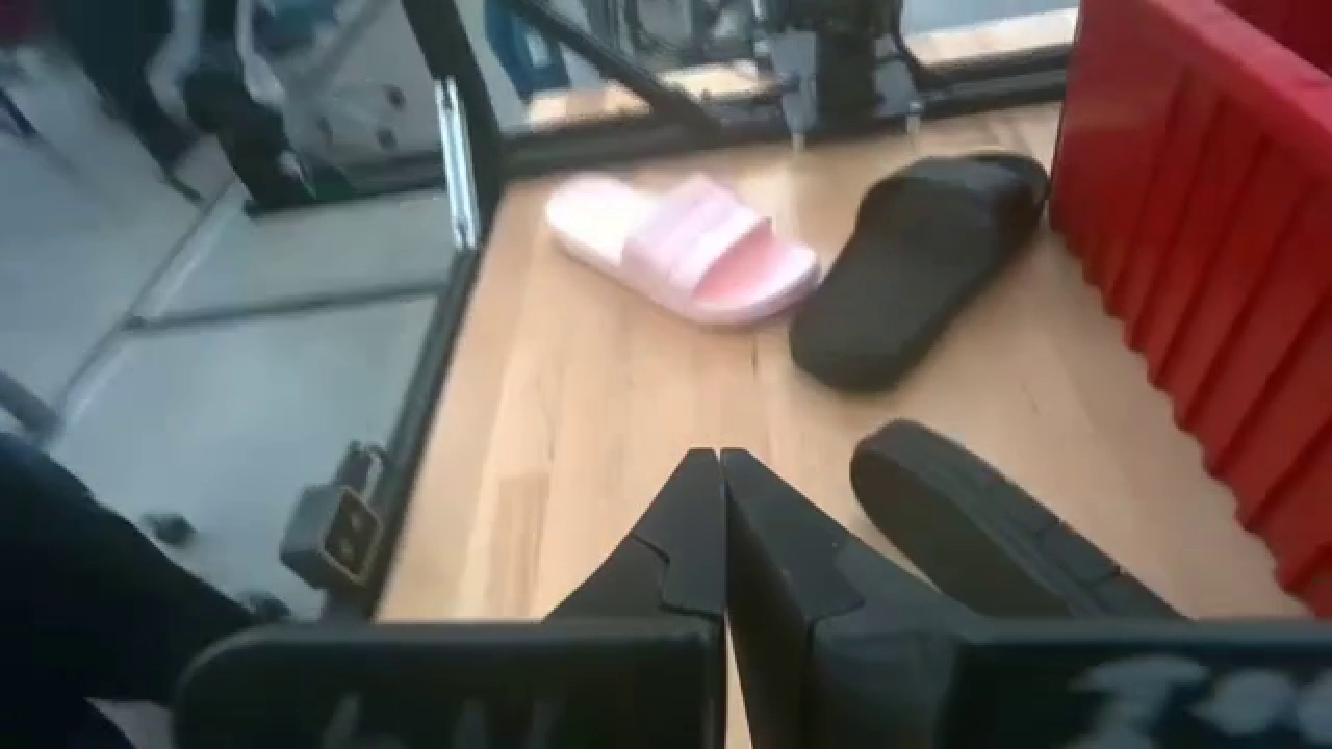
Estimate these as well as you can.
**Question:** A person stands in front of the camera, facing it. Which of their hands, left or right, is nearer to the black slide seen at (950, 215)?
**Answer:** left

**Question:** Would a gripper nudging the black slide straight to the image's vertical midline push it right or left?
**Answer:** left

